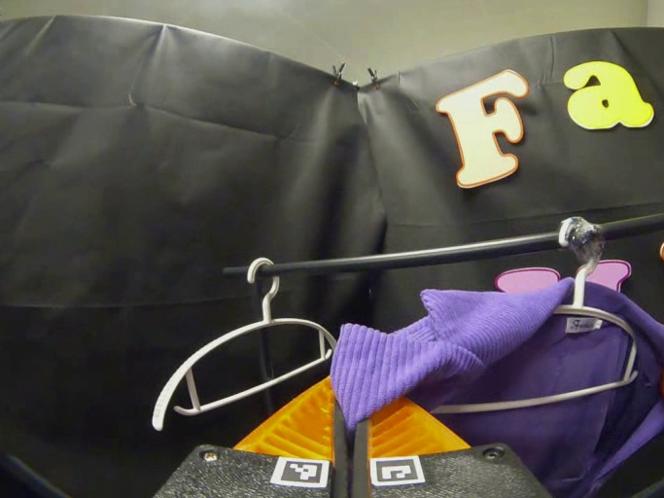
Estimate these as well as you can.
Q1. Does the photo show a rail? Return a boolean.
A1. True

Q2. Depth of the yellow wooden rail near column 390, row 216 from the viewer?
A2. The camera can't see the yellow wooden rail from here.

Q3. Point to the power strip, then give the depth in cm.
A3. I can't find the power strip in this picture.

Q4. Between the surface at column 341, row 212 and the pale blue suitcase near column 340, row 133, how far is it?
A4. There isn't a pale blue suitcase in this view.

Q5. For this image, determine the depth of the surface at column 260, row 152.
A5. It's 61.0 centimetres away.

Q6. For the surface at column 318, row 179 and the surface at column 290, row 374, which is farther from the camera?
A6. The surface at column 318, row 179, it's more distant.

